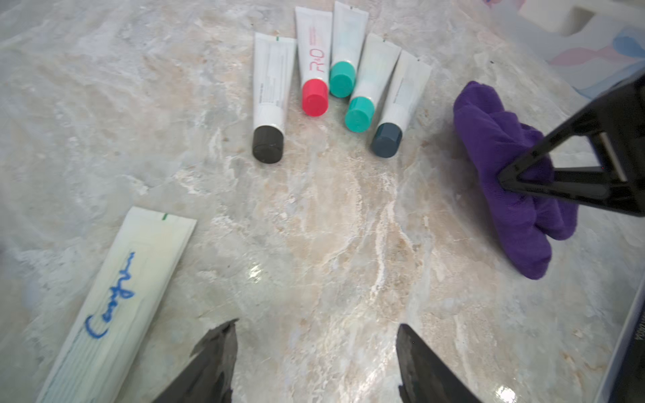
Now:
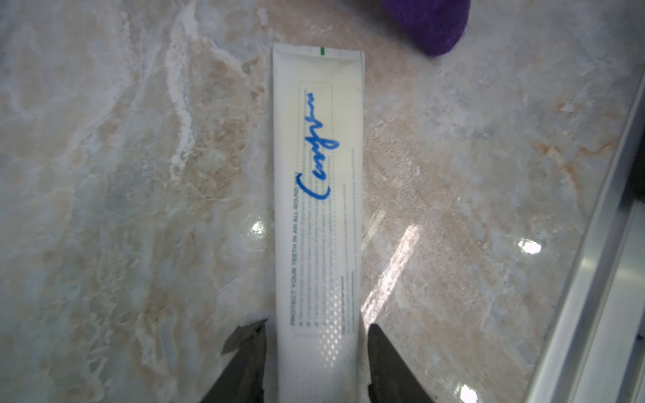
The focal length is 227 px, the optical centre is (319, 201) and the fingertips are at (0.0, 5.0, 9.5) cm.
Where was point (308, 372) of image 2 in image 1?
out of view
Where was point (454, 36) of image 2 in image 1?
[536, 276]
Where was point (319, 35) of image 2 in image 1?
[452, 242]
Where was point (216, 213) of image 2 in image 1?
[389, 329]
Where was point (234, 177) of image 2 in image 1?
[401, 310]
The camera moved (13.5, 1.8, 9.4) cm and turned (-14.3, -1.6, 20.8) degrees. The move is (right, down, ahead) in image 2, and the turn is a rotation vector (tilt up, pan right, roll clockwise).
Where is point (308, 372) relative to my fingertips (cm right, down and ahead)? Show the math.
Same point in image 1: out of view, so can't triangulate
Depth ≈ 8.7 cm
Right of the camera ≈ -0.4 cm
Down from the camera ≈ 6.1 cm
From the fingertips = (right, down, depth) - fingertips = (-0.4, 6.1, 8.7) - (0.0, 5.0, 9.5) = (-0.4, 1.1, -0.8) cm
If I closed now, would that point be between the fingertips? yes
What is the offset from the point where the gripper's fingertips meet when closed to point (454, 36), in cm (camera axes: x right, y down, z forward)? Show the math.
Same point in image 1: (536, 276)
Lens distortion: small, but non-square pixels can throw off triangulation
Depth ≈ 12.2 cm
Right of the camera ≈ 7.3 cm
Down from the camera ≈ -8.4 cm
From the fingertips = (right, down, depth) - fingertips = (7.3, -8.4, 12.2) - (0.0, 5.0, 9.5) = (7.3, -13.4, 2.7) cm
If I closed now, would that point be between the fingertips? no
